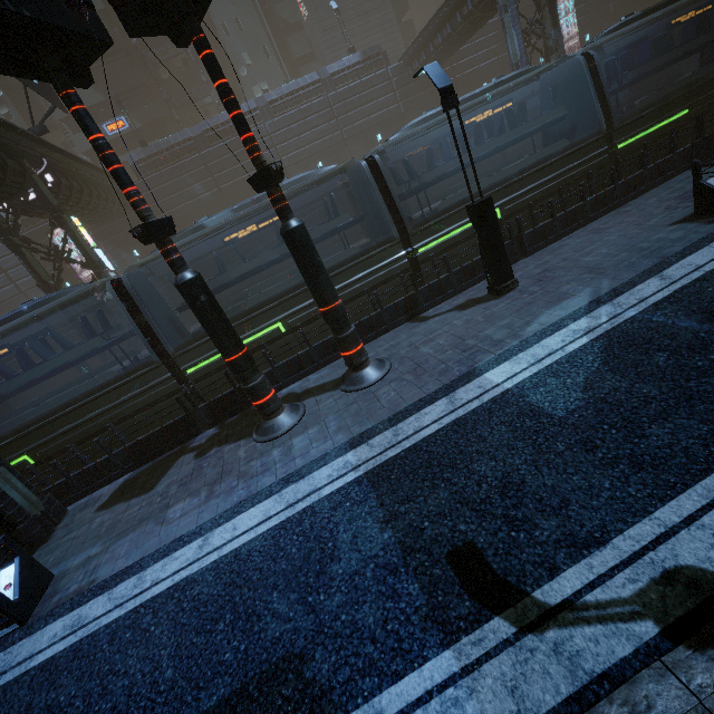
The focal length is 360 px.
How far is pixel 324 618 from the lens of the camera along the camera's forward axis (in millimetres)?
4102

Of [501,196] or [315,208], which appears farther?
[315,208]

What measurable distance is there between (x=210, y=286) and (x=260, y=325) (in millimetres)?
1839

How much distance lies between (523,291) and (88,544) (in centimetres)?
1170

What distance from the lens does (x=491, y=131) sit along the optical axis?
13.2m

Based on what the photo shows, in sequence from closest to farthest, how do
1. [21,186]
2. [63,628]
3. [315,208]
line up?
1. [63,628]
2. [21,186]
3. [315,208]

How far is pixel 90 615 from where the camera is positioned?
5766 millimetres

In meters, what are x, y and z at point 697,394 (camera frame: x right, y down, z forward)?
(4.34, 0.48, 4.55)

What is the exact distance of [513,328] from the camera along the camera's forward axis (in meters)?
7.89

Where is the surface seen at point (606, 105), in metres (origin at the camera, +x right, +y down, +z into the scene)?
(8.57, -8.64, 12.27)

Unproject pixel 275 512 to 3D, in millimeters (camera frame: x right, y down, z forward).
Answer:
(-1381, 2621, 6012)

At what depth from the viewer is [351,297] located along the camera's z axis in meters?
11.7

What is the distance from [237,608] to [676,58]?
2105 cm

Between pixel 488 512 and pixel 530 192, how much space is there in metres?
11.8

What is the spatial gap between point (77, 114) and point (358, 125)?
3132 cm

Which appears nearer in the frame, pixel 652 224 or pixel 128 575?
pixel 128 575

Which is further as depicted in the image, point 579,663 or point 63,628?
point 63,628

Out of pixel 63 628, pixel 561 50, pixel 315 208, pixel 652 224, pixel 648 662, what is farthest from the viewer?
pixel 315 208

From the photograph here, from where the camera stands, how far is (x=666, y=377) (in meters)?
4.98

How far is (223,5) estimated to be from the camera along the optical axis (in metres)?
36.9

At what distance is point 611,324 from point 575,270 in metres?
3.12

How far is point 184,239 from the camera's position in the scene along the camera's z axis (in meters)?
10.8

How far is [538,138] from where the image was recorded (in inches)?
776
